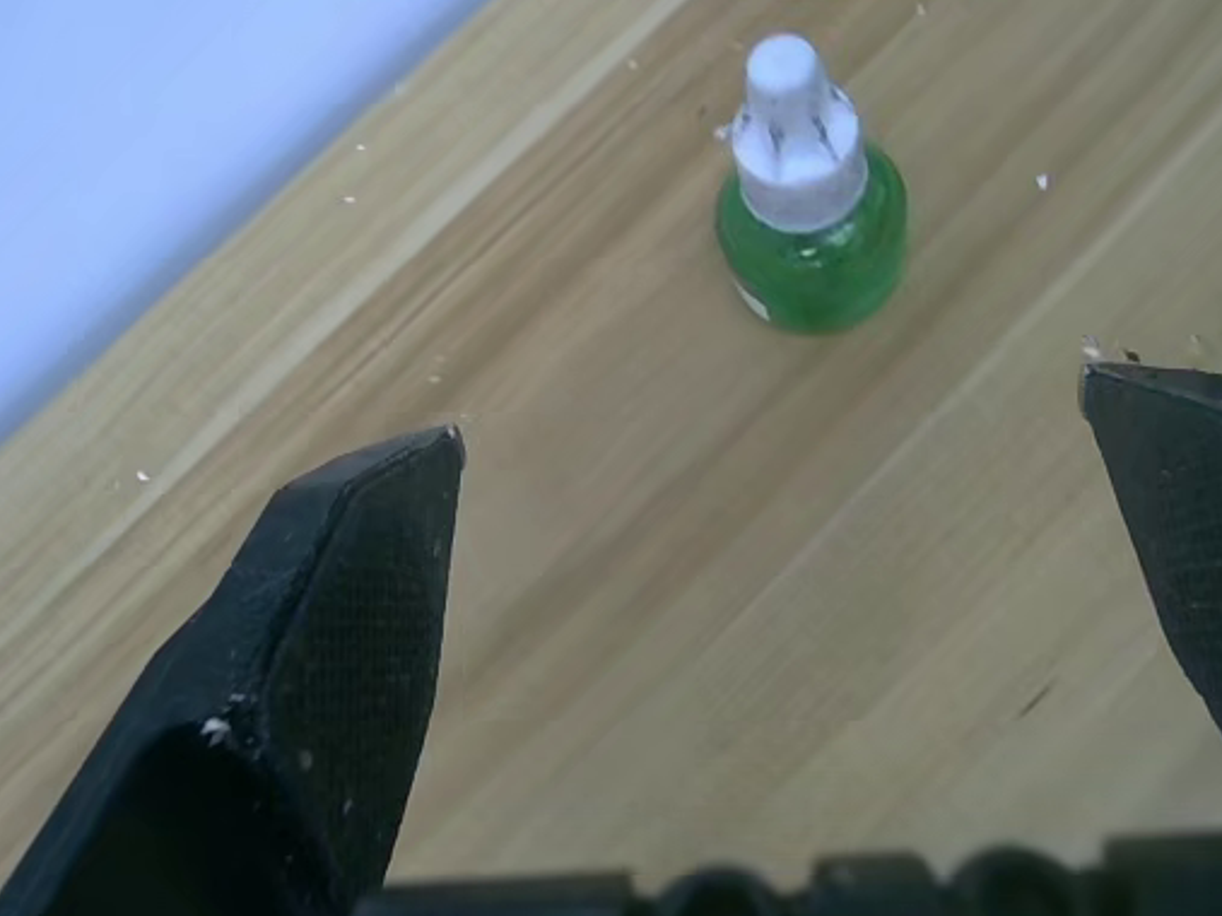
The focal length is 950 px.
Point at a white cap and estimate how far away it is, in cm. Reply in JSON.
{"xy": [799, 145], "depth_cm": 18.4}
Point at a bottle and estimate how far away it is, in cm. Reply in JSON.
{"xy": [815, 198], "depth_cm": 19.2}
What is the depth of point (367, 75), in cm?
30.0
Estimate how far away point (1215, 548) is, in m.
0.079
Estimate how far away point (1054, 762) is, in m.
0.195
